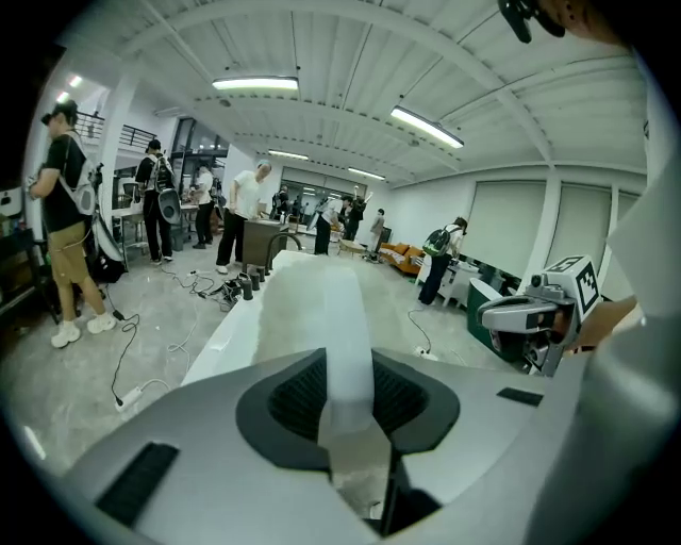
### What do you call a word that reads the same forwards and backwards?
A palindrome

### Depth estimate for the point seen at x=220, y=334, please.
1.5 ft

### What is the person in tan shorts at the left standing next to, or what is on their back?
A light-coloured backpack is on the back of the person in tan shorts.

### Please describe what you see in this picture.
A fisheye view over a grey gripper shows a pale surface in front, several people standing around a large room with cables on the floor, and long lights on a white ceiling.

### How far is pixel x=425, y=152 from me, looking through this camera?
8.4 ft

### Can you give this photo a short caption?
People wearing backpacks work at stations around a bright, white-walled room, seen through a wrist camera's fisheye lens.

